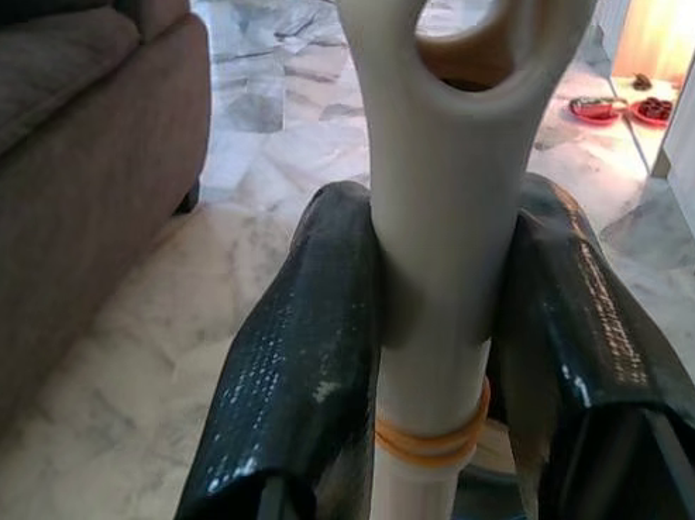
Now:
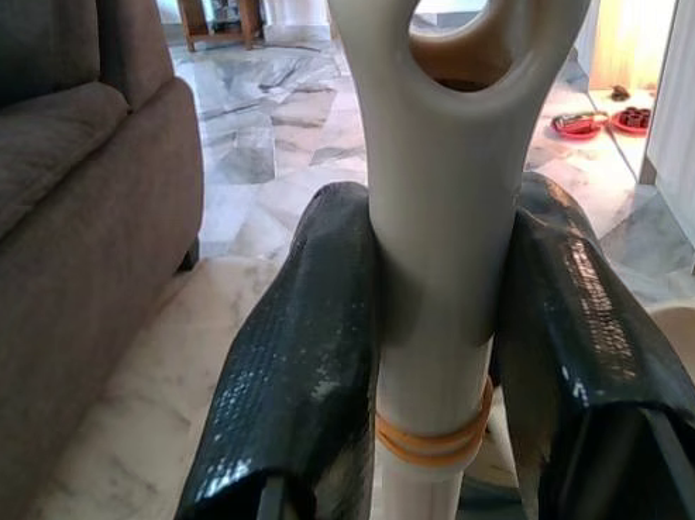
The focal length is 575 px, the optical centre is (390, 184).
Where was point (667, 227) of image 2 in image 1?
[674, 223]
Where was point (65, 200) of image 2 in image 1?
[67, 127]
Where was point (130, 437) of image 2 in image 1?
[114, 372]
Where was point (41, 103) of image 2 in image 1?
[50, 23]
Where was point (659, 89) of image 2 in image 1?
[686, 81]
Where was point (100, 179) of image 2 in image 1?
[105, 110]
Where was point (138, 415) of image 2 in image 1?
[124, 351]
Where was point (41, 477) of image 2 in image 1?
[22, 401]
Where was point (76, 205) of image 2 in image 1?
[78, 133]
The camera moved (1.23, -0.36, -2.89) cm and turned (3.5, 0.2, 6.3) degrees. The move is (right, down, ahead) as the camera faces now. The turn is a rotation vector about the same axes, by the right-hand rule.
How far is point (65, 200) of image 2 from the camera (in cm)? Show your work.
In image 1: (67, 127)
Lens distortion: small
Without the rotation = (67, 127) rotated by (-3.5, -0.2, -6.3) degrees = (63, 198)
Shift in x = 63 − 65 = -2 px, too small to triangulate
Depth ≈ 84.9 cm
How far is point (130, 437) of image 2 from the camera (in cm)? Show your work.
In image 1: (114, 372)
Lens distortion: small
Without the rotation = (114, 372) rotated by (-3.5, -0.2, -6.3) degrees = (130, 442)
Shift in y = 442 − 437 = 5 px, too small to triangulate
Depth ≈ 97.1 cm
